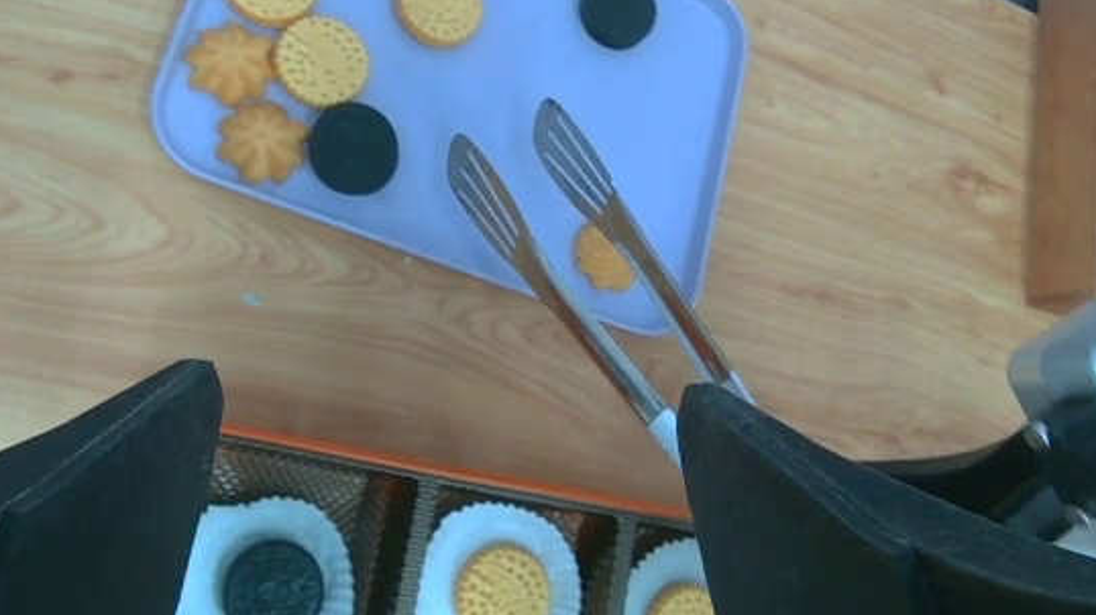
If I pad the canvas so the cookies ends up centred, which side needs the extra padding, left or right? left
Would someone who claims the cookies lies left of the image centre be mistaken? no
